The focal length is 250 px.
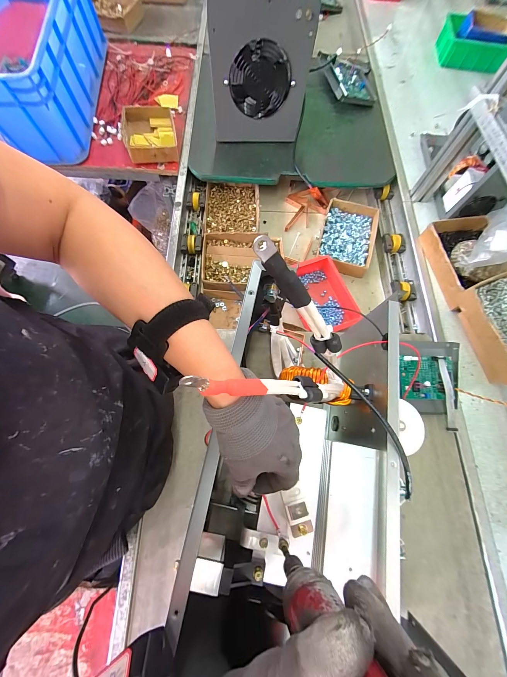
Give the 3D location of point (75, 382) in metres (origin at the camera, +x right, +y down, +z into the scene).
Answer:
(-0.109, 0.027, 0.154)

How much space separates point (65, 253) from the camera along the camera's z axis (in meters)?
0.203

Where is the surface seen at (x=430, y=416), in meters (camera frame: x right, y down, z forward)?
(0.364, 0.160, 0.516)

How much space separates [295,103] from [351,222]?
33.6 centimetres

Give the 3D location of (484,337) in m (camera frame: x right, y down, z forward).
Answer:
(0.462, -0.003, 0.502)

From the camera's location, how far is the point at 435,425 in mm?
512

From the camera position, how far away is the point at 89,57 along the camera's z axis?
2.491 ft

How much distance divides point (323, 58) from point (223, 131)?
1.520 feet

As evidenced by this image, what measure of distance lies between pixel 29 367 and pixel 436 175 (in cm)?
87.4

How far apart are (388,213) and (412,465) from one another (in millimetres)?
681

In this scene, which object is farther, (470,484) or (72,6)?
(72,6)

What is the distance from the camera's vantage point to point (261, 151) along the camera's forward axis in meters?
0.765

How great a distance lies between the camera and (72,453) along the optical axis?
159 mm

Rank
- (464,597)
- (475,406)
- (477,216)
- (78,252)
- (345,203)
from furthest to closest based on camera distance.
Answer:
(345,203)
(477,216)
(475,406)
(464,597)
(78,252)

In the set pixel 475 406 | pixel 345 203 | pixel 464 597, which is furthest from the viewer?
pixel 345 203

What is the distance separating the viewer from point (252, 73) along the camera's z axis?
1.997 feet

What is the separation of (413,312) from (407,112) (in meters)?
0.736

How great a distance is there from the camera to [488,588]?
1.423 feet

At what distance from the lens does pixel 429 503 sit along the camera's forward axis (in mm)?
472

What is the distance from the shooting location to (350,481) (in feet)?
0.989

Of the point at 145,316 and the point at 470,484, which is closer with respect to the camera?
the point at 145,316

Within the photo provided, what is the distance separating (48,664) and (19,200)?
2.161 feet

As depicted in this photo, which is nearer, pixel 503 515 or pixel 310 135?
pixel 503 515
